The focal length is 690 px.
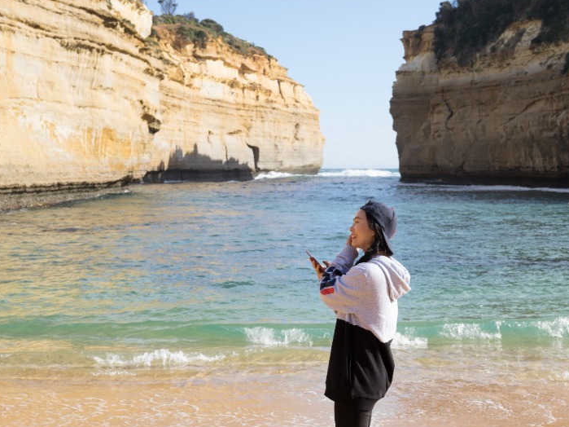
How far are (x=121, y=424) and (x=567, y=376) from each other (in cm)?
357

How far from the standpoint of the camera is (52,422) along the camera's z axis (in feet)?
15.0

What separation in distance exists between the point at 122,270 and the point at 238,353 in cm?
458

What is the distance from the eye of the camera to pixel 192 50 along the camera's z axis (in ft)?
170

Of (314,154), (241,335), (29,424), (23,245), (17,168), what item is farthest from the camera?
(314,154)

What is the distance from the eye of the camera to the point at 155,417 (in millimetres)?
4722

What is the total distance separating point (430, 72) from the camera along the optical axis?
43.4 meters

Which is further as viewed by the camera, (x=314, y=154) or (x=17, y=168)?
(x=314, y=154)

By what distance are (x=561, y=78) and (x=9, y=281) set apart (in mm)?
28616

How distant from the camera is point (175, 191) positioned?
3342 cm

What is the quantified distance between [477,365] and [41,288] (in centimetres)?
564

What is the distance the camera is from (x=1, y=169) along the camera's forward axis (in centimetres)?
1795

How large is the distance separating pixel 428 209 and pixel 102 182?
37.7 ft

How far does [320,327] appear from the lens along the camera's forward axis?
7.03 meters

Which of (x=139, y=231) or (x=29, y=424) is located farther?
(x=139, y=231)

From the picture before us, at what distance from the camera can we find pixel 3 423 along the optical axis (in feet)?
14.9

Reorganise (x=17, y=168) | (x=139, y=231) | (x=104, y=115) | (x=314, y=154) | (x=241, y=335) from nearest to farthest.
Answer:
1. (x=241, y=335)
2. (x=139, y=231)
3. (x=17, y=168)
4. (x=104, y=115)
5. (x=314, y=154)

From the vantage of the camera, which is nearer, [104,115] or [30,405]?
[30,405]

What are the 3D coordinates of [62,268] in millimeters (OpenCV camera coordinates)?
(-3379, 834, 10420)

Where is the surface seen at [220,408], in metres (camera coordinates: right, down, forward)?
(-0.46, 1.39, 4.91)

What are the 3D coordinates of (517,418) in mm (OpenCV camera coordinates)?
(1590, 1397, 4724)

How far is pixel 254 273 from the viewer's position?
10492mm

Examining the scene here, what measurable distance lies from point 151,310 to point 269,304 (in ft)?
4.68
